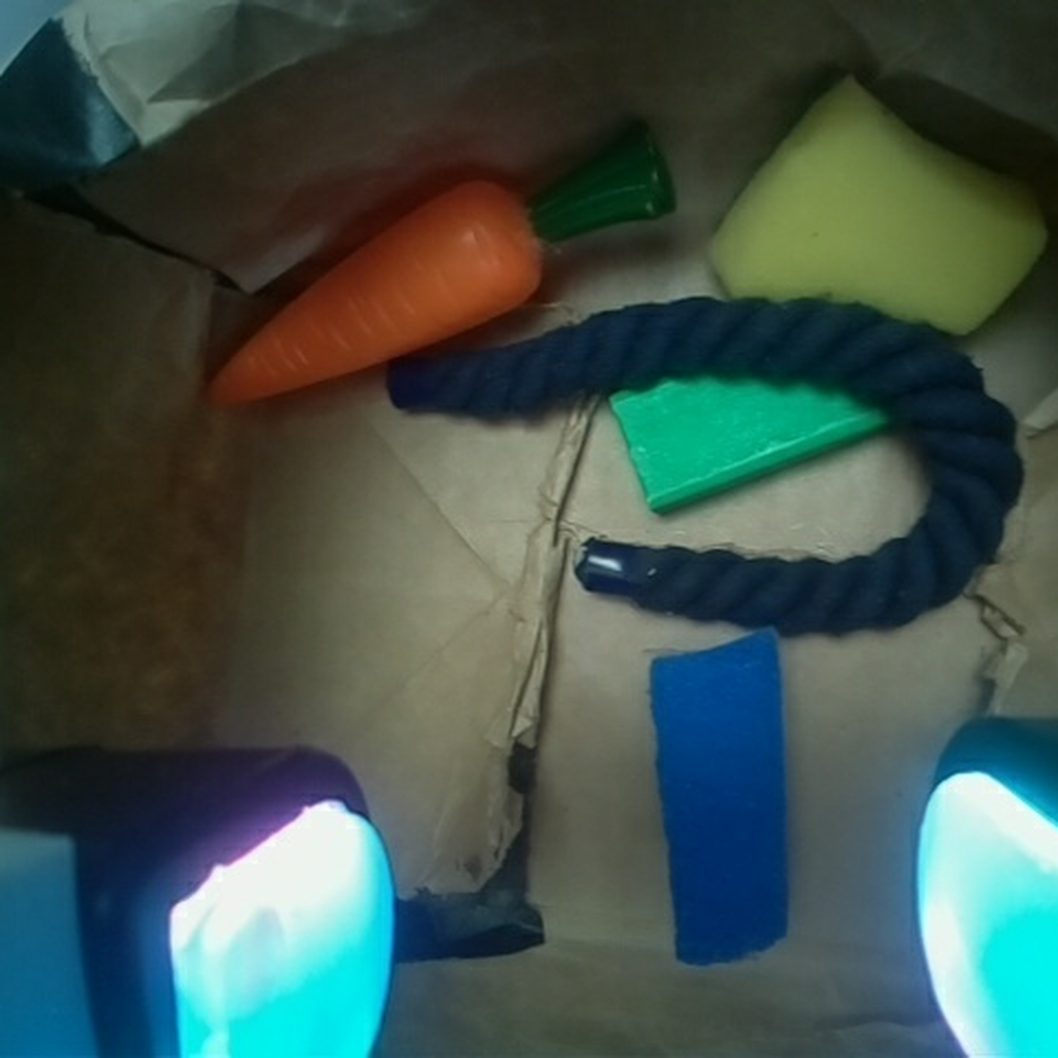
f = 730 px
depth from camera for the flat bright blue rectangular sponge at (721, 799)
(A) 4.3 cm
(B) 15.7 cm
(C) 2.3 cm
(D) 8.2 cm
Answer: B
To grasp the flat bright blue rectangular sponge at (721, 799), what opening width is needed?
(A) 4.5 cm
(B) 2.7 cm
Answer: B
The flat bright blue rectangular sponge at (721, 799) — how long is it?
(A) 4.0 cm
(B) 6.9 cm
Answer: B
